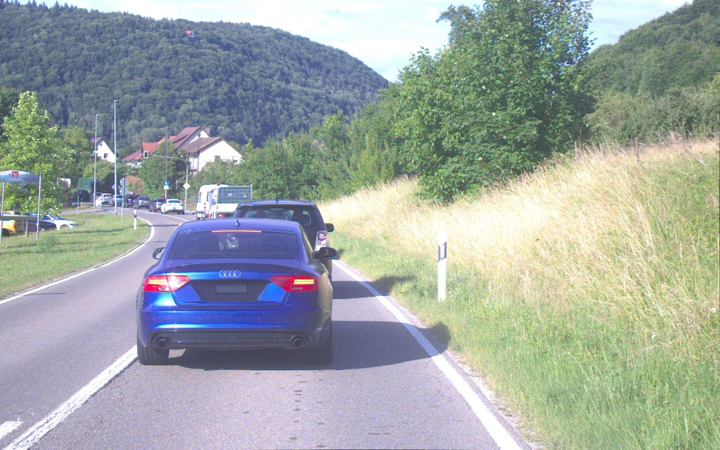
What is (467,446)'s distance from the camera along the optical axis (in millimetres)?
8258

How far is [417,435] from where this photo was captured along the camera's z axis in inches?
341

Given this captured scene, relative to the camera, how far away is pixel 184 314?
1112 cm

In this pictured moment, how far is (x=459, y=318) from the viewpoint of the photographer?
1587 cm

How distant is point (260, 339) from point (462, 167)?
122 ft

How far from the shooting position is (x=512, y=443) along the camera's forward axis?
27.4 feet

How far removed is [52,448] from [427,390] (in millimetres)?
3735

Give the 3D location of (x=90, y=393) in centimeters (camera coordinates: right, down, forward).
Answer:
(-216, 139, 1038)

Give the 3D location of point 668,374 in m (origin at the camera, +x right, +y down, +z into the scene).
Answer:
(2.29, 1.13, 9.47)

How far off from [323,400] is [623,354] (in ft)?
8.09

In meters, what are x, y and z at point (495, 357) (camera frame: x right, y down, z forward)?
(1.31, 1.29, 12.17)

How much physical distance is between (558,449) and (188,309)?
13.7 feet

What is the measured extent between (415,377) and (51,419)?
3.62 m

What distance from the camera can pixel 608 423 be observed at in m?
8.32

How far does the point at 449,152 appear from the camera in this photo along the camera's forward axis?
160ft

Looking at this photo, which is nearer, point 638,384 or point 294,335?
point 638,384

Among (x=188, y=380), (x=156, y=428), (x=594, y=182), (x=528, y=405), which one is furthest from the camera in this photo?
(x=594, y=182)

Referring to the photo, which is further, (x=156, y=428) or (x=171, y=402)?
(x=171, y=402)

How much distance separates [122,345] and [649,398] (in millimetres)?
6711

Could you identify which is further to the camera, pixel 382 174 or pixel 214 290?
pixel 382 174

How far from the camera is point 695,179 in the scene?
78.1 ft

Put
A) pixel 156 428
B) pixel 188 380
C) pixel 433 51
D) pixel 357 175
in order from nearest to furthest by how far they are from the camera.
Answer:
pixel 156 428 → pixel 188 380 → pixel 433 51 → pixel 357 175

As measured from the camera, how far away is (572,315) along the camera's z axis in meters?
14.2
